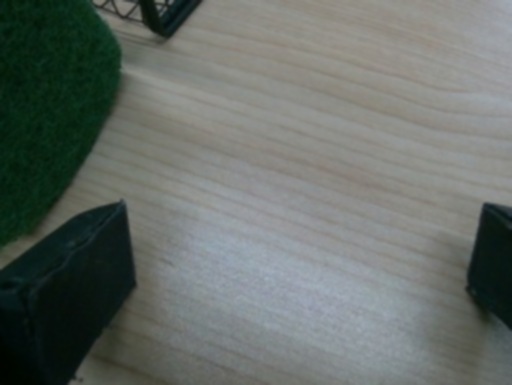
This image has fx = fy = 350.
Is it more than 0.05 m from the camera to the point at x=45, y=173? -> yep
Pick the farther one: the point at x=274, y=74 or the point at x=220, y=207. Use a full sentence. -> Checking the point at x=274, y=74 against the point at x=220, y=207, the farther from the camera turns out to be the point at x=274, y=74.
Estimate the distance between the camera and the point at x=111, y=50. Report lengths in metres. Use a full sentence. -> In this image, the depth of the point at x=111, y=50 is roughly 0.115 m.
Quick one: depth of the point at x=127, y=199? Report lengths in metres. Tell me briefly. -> The depth of the point at x=127, y=199 is 0.109 m.
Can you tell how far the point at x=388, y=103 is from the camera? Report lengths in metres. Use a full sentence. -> The distance from the camera to the point at x=388, y=103 is 0.122 m.
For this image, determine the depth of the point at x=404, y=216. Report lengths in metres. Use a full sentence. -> The camera is separated from the point at x=404, y=216 by 0.103 m.
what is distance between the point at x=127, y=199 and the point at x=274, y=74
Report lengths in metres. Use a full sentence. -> The real-world distance between the point at x=127, y=199 and the point at x=274, y=74 is approximately 0.069 m.
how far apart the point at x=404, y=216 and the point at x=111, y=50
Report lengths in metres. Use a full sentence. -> A straight line from the point at x=404, y=216 to the point at x=111, y=50 would be 0.106 m long.
